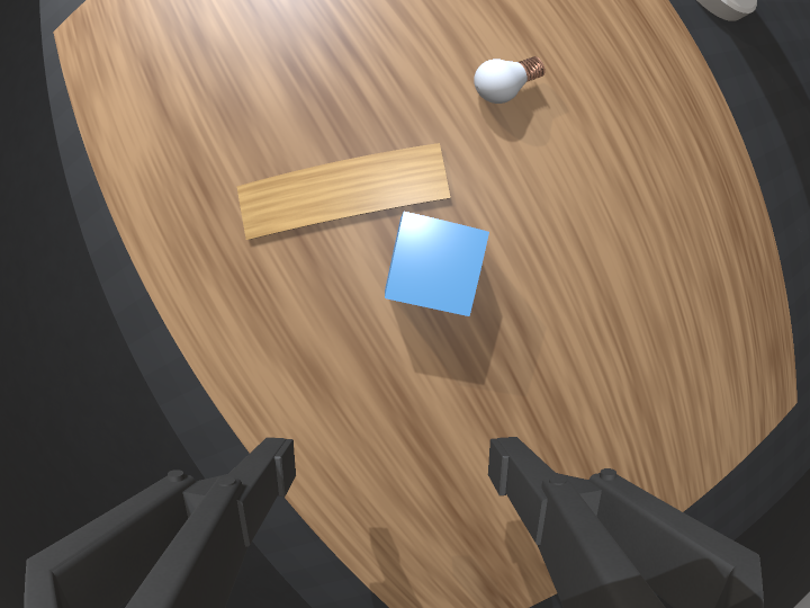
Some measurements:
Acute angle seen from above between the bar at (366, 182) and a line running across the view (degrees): 11
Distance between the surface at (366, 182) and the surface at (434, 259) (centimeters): 6
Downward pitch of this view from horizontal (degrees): 81
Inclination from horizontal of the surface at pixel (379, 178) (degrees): 0
